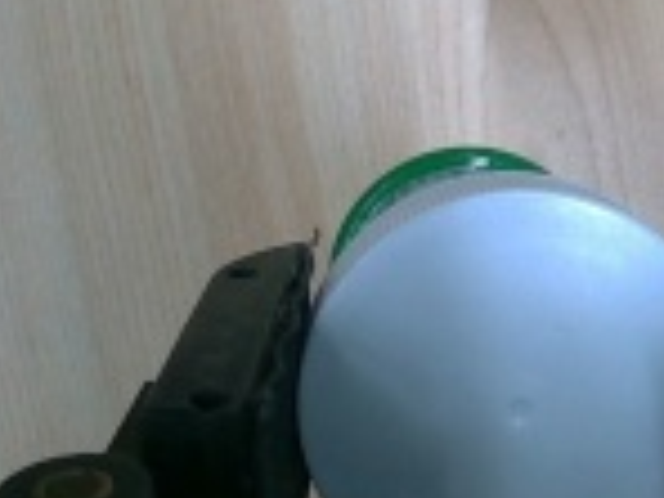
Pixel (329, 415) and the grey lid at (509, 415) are 15 mm apart.
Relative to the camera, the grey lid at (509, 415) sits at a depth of 82 mm.
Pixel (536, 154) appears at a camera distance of 206 mm.
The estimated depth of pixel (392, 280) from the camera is 82 mm.
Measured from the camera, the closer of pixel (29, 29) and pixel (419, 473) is pixel (419, 473).
